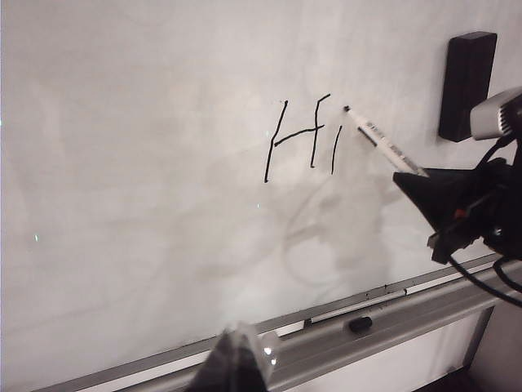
[request] Estimate the distance between the fingertips and the marker at column 404, row 165. Use mm. A rough figure will do. Number only.
[reply] 241
[request] Is the whiteboard at column 149, row 237 inside 300 mm of the manipulator's finger tips? Write 1 for yes and 0 for no.
[reply] 1
